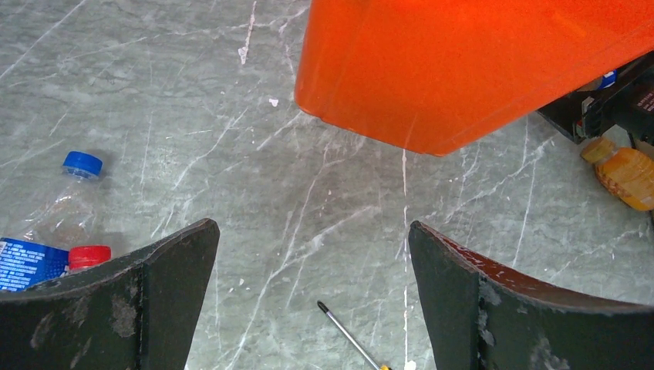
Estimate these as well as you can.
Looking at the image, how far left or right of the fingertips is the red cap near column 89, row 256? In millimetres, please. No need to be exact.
204 mm to the left
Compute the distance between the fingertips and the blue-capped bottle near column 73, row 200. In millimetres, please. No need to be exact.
309 mm
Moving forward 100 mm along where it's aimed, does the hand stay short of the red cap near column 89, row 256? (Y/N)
N
